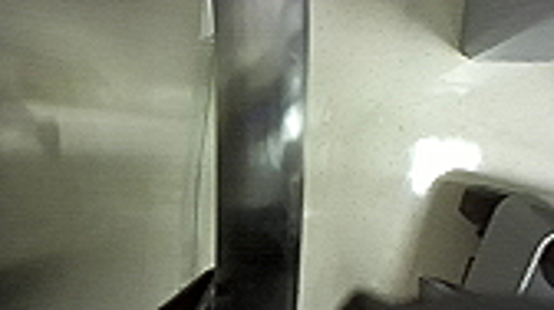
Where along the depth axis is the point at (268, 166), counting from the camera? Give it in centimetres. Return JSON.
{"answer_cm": 12.4}

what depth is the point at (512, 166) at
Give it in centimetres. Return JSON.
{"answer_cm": 65.4}

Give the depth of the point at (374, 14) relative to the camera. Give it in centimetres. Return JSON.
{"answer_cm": 68.3}

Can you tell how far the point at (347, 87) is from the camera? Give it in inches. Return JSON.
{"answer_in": 28.9}

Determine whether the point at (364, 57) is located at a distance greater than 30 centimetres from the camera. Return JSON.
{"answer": true}

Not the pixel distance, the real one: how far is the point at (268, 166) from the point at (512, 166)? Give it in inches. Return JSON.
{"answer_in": 29.3}

